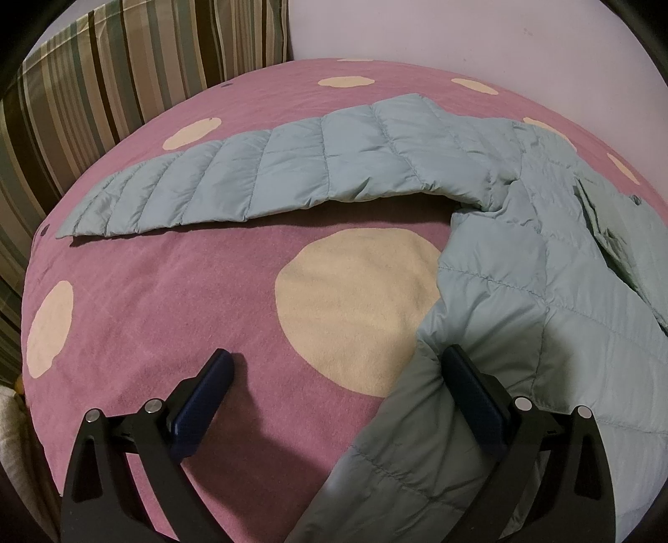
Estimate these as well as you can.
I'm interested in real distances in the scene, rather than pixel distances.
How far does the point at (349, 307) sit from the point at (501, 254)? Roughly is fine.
approx. 8 centimeters
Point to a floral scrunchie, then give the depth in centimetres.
The camera can't see the floral scrunchie from here.
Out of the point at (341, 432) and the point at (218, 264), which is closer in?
the point at (341, 432)
